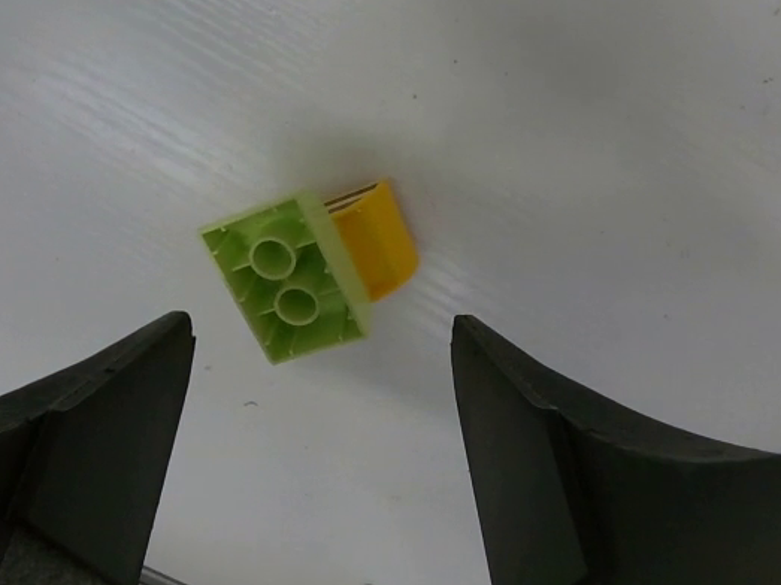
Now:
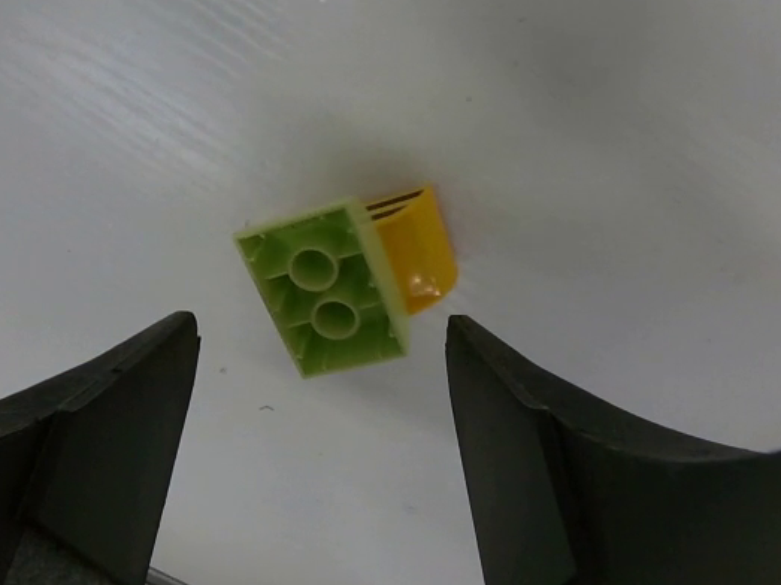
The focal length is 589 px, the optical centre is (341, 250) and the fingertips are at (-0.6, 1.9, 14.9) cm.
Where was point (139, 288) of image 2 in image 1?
[124, 291]
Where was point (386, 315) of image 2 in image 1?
[344, 300]
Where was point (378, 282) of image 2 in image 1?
[333, 269]
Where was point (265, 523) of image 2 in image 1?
[257, 518]
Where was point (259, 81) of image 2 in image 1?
[222, 90]
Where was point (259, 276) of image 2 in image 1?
[223, 268]
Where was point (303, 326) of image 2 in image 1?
[270, 314]
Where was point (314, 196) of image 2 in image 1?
[279, 195]
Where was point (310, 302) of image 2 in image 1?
[273, 291]
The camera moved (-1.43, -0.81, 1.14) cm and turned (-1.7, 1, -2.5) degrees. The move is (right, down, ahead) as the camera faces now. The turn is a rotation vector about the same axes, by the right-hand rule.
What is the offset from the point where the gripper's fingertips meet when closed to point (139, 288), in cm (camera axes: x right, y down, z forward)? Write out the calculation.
In image 1: (124, 291)
Lens distortion: small
Without the rotation = (124, 291) rotated by (1.7, -1, 2.5) degrees = (111, 264)
Shift in x = 111 - 139 = -28 px
Pixels from centre = 111 - 341 = -230 px
Depth = (focal length × move right - pixels from centre × move ahead) / shift = (589 × (-1.43) - (-230) × 1.14) / (-28) = (-842.27 - (-262.2)) / (-28) = -580.07 / (-28) = 20.7 cm
Right of the camera = (x - centre x) × depth / focal length = (139 - 341) × 20.7 / 589 = -7.1 cm
Down from the camera = (y - centre y) × depth / focal length = (288 - 250) × 20.7 / 589 = 1.3 cm
From the fingertips = (right, down, depth) - fingertips = (-7.1, 1.3, 20.7) - (-0.6, 1.9, 14.9) = (-6.5, -0.6, 5.8) cm
Is that point where the fingertips would close? no
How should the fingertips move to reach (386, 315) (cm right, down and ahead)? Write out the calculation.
In image 1: (344, 300)
Lens distortion: small
Without the rotation = (344, 300) rotated by (1.7, -1, 2.5) degrees = (332, 282)
Shift in x = 332 - 386 = -54 px
Pixels from centre = 332 - 341 = -9 px
Depth = (focal length × move right - pixels from centre × move ahead) / shift = (589 × (-1.43) - (-9) × 1.14) / (-54) = (-842.27 - (-10.26)) / (-54) = -832.01 / (-54) = 15.4 cm
Right of the camera = (x - centre x) × depth / focal length = (386 - 341) × 15.4 / 589 = 1.2 cm
Down from the camera = (y - centre y) × depth / focal length = (315 - 250) × 15.4 / 589 = 1.7 cm
From the fingertips = (right, down, depth) - fingertips = (1.2, 1.7, 15.4) - (-0.6, 1.9, 14.9) = (1.8, -0.2, 0.5) cm
Is that point where the fingertips would close? yes
